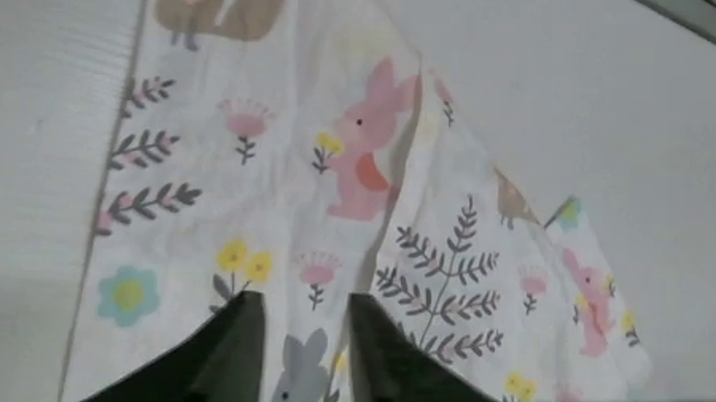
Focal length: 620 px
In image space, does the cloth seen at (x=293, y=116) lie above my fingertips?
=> yes
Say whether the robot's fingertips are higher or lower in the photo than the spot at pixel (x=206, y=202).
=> lower
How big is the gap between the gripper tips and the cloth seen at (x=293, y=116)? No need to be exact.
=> roughly 6 inches
